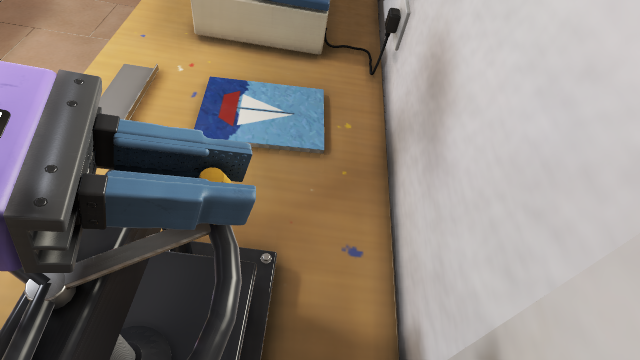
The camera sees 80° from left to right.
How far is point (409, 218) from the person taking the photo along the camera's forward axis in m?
0.556

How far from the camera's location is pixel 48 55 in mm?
2073

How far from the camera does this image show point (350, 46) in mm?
945

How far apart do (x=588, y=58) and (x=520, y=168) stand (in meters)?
0.090

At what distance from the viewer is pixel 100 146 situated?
207mm

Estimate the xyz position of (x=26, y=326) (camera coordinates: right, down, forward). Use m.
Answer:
(-0.153, 0.077, 0.198)

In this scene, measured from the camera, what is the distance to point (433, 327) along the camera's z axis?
16.43 inches

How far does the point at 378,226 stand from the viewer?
2.047ft

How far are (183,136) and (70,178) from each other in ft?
0.212

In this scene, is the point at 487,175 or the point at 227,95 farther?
the point at 227,95

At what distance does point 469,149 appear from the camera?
392mm

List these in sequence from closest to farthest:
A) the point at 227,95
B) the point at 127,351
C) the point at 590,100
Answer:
the point at 590,100 → the point at 127,351 → the point at 227,95

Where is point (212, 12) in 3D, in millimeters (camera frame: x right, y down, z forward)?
(-237, -370, 837)

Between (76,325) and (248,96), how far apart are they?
0.601 m

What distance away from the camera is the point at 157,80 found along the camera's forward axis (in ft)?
2.538

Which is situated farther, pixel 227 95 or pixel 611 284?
pixel 227 95

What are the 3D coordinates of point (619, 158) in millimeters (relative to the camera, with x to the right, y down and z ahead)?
(164, -12, 207)

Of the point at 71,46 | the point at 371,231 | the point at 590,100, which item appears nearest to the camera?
the point at 590,100

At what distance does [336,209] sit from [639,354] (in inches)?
18.55

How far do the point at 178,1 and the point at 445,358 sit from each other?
1004 millimetres

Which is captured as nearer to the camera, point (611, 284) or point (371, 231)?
point (611, 284)

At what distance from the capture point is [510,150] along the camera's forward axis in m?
0.315

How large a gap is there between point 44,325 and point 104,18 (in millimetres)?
2700
